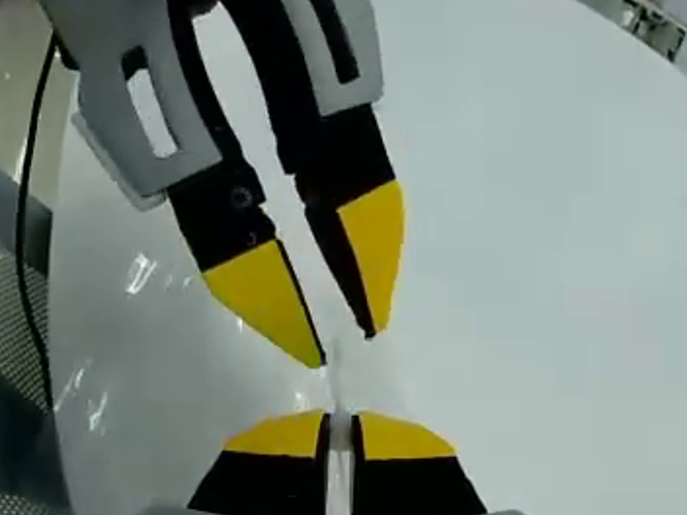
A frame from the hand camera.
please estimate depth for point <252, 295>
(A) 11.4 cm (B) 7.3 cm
(A)

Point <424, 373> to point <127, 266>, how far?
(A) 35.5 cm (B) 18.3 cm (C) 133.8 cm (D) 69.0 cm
(B)

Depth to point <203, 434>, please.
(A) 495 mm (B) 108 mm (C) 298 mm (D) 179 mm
(D)

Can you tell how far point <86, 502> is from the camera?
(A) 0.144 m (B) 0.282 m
(A)

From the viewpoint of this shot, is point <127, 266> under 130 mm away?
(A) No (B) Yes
(A)

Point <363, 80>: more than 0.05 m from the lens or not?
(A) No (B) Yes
(B)

